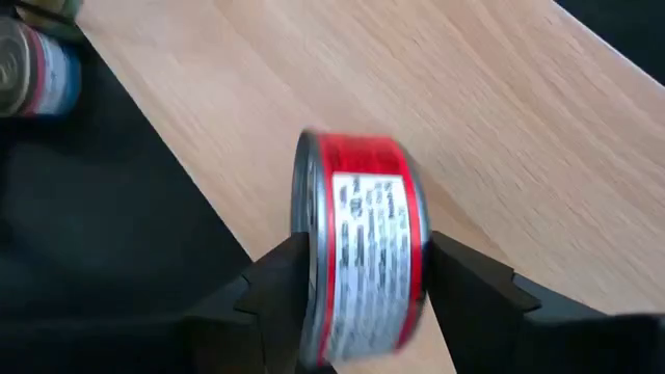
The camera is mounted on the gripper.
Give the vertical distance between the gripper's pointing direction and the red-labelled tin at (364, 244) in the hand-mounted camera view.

0.8 centimeters up.

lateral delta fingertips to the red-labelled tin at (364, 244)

0.3 centimeters left.

